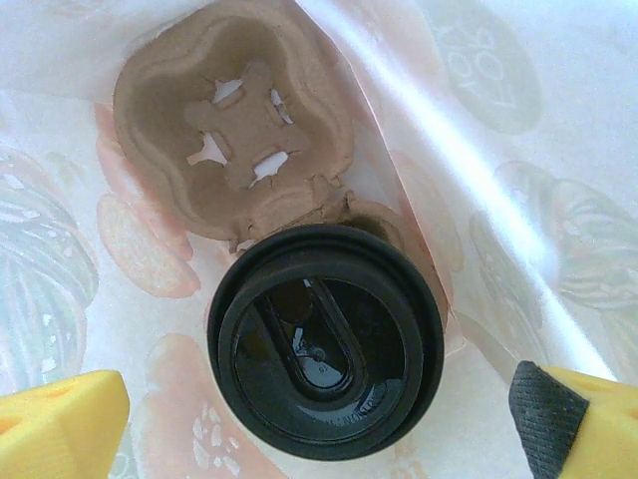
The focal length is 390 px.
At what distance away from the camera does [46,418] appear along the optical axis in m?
0.068

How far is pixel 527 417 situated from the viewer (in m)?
0.087

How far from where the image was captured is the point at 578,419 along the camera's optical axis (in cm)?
7.1

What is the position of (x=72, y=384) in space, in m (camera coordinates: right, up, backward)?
(-0.051, -0.030, -0.081)

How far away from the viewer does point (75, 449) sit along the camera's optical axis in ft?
0.246

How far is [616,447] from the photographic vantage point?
0.063 m

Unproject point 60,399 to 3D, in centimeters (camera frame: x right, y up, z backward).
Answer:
(-4.9, -3.0, -7.4)

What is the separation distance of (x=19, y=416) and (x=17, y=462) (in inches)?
0.42

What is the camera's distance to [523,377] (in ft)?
0.289

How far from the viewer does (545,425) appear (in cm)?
8.1

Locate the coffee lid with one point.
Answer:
(326, 340)

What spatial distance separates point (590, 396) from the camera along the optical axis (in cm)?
7.3
